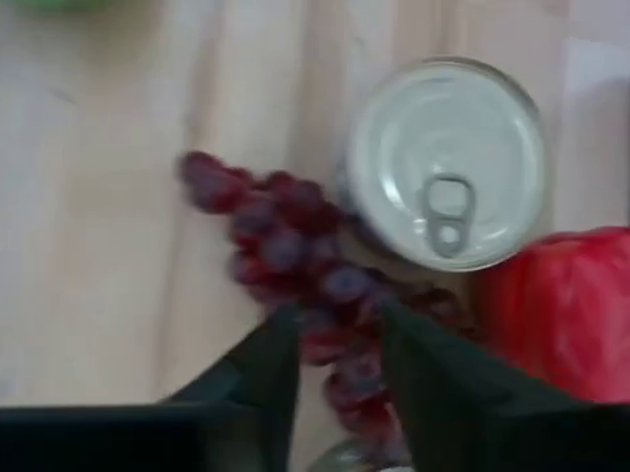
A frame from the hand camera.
lens-to-red fruit distance: 6.2 in
required jaw opening for the silver can: 3.3 in
the silver can z-depth: 6.8 in
